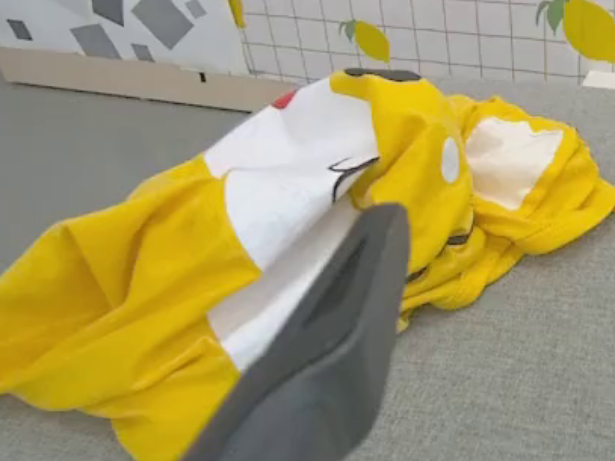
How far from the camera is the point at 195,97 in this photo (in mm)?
1340

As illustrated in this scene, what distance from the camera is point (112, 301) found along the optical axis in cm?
30.7

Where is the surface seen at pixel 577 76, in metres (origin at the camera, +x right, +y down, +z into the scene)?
(0.368, -0.215, 0.964)

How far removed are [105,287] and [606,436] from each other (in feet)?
0.63

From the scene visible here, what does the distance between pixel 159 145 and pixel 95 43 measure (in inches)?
9.34

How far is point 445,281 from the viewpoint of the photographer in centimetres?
30.6

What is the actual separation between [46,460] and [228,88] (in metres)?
1.03

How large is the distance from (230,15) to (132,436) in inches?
39.21

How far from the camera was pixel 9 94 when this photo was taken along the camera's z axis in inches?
60.38

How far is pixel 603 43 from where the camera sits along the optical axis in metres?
0.92

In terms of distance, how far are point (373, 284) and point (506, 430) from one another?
7.39 inches

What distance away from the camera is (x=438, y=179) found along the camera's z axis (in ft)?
0.93

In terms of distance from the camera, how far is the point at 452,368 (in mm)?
287

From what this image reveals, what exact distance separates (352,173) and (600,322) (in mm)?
117

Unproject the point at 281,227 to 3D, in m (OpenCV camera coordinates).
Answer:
(-0.008, -0.001, 0.275)

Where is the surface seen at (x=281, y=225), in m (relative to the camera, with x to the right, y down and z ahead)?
(-0.008, -0.002, 0.275)

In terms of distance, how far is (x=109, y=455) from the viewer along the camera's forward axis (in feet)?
1.00

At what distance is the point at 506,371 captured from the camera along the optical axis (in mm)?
278
